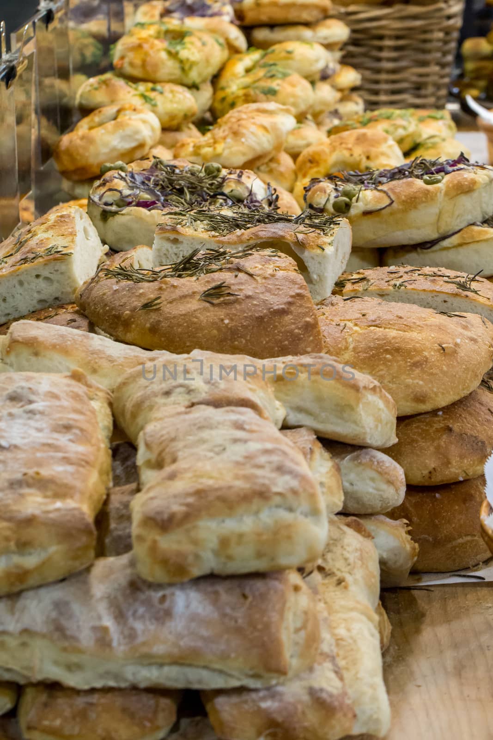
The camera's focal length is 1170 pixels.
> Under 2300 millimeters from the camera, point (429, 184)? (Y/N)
Y
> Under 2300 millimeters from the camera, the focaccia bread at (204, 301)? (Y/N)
Y
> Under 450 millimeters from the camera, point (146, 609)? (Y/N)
N
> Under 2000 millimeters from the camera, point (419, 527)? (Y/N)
Y
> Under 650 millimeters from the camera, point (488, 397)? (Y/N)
N
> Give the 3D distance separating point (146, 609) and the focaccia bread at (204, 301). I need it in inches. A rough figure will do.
13 inches
